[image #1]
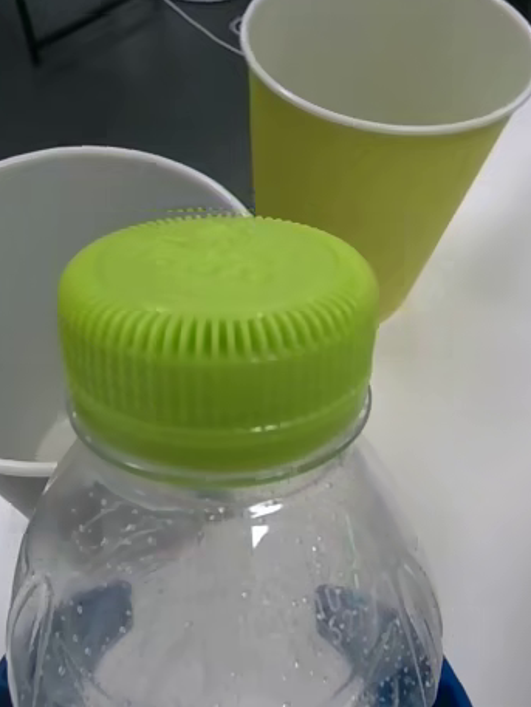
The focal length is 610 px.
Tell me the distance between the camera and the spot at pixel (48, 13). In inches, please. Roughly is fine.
87
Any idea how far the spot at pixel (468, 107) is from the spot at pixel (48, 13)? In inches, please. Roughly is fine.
85
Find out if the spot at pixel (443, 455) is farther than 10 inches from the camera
yes
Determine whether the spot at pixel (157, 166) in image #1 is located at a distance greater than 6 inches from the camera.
yes
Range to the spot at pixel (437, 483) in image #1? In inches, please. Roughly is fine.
20
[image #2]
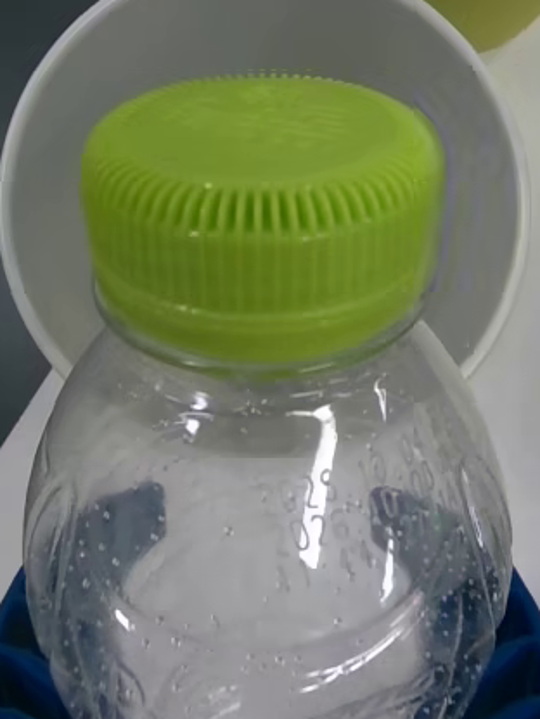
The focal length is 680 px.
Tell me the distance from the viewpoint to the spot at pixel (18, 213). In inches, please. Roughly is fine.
10
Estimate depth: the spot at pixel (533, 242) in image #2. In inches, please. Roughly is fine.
20
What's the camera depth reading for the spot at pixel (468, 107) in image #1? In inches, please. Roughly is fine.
20
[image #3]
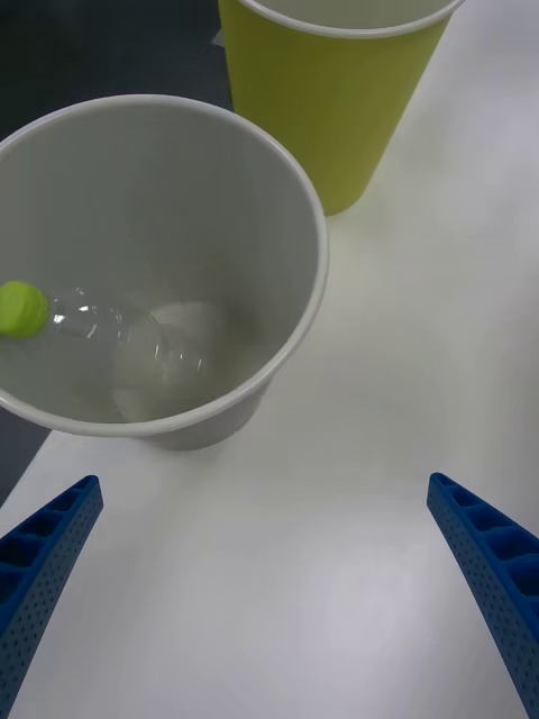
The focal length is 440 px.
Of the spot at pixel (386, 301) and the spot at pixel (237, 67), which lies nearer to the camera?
spot at pixel (237, 67)
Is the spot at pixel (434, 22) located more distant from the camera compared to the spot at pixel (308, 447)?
no
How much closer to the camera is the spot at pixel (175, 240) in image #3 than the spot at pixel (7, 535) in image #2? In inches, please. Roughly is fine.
4
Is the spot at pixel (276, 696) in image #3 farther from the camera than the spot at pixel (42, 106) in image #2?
yes
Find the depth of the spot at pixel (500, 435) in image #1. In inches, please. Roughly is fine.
21
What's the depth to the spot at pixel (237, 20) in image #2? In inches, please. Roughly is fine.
12
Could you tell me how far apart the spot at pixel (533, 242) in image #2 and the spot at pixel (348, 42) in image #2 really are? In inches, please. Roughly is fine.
10
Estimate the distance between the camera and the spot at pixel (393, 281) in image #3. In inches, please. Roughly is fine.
20
